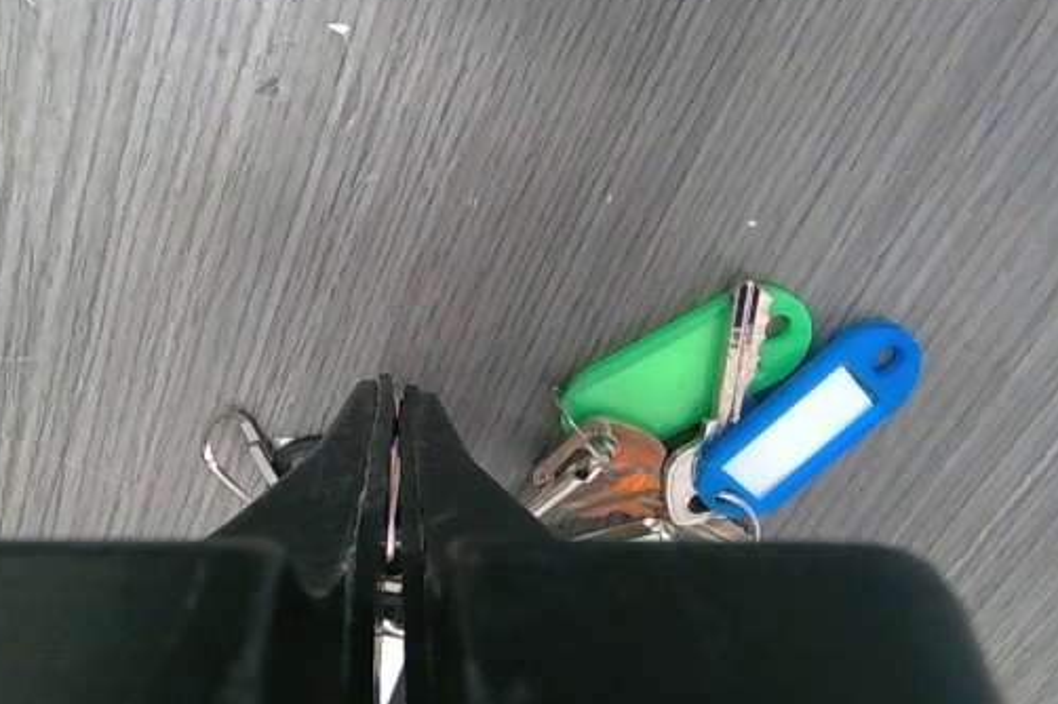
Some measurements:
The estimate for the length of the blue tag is 1.9 inches.
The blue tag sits 6.0 inches from the camera.
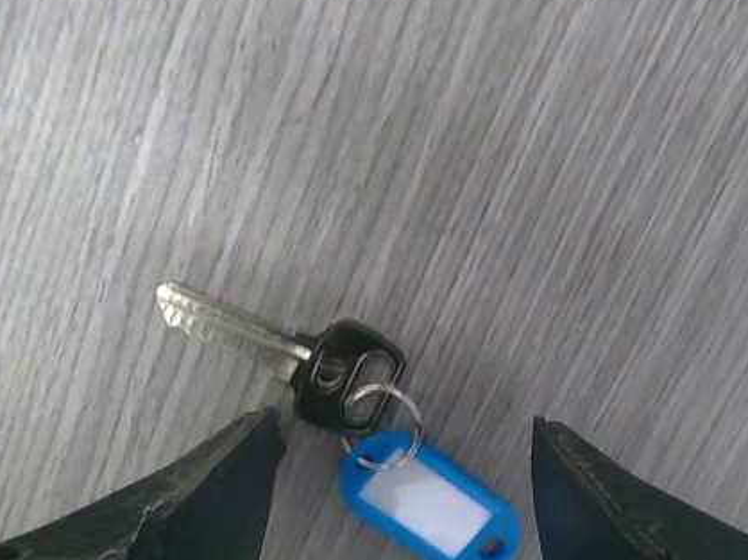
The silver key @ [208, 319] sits 5.6 inches from the camera.
